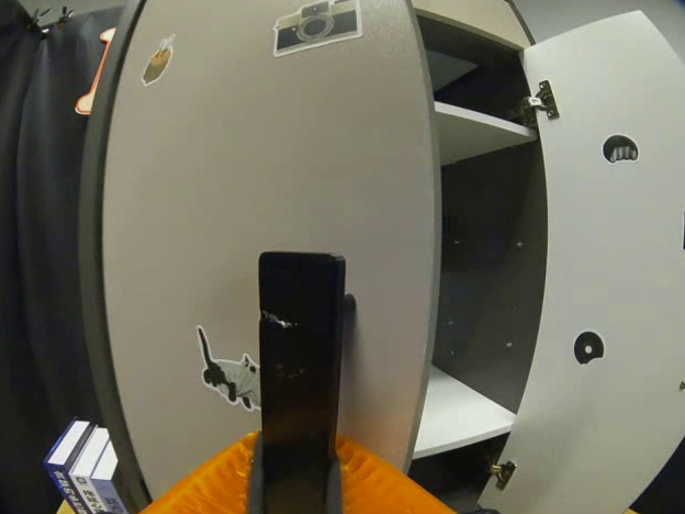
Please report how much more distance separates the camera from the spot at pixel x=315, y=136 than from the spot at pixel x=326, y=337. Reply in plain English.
Measured from the camera, the spot at pixel x=315, y=136 sits behind the spot at pixel x=326, y=337 by 3.2 cm.
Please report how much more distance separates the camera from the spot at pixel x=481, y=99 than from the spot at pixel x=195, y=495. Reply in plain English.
Measured from the camera, the spot at pixel x=481, y=99 sits behind the spot at pixel x=195, y=495 by 42.2 cm.
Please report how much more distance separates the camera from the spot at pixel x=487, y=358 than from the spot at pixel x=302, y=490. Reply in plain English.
Measured from the camera, the spot at pixel x=487, y=358 sits behind the spot at pixel x=302, y=490 by 40.6 cm.
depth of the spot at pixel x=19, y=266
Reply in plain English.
The camera is separated from the spot at pixel x=19, y=266 by 51.0 cm.
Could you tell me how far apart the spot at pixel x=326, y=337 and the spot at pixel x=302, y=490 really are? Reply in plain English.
The spot at pixel x=326, y=337 and the spot at pixel x=302, y=490 sit about 6.8 cm from each other.
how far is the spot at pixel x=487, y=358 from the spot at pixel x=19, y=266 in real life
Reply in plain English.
The straight-line distance between the spot at pixel x=19, y=266 and the spot at pixel x=487, y=358 is 93.2 cm.
